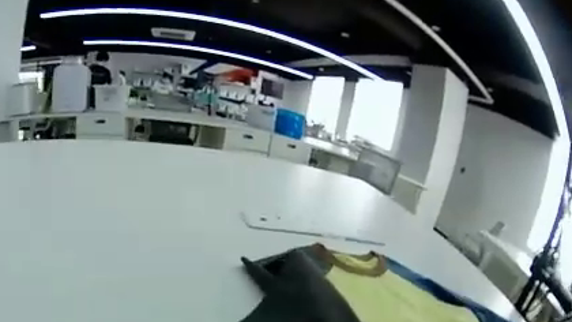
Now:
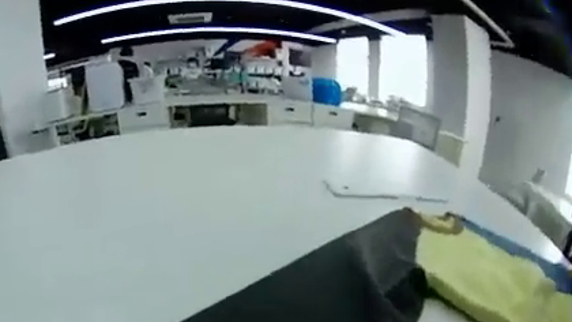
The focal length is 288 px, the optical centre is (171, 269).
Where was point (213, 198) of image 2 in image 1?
[114, 215]
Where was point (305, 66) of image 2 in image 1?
[276, 97]
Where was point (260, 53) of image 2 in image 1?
[235, 79]
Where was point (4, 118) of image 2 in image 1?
out of view
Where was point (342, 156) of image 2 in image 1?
[276, 187]
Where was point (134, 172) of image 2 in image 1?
[55, 180]
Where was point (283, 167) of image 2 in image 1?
[205, 191]
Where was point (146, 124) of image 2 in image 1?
[103, 132]
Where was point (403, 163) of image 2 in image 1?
[344, 200]
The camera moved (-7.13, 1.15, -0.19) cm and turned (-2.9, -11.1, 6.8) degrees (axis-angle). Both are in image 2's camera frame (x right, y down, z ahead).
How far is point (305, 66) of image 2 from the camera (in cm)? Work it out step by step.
In image 1: (276, 97)
Lens distortion: too large to triangulate
Estimated depth ≈ 379.2 cm
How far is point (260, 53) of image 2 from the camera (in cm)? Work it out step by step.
In image 1: (235, 79)
Lens distortion: too large to triangulate
Estimated depth ≈ 487.3 cm
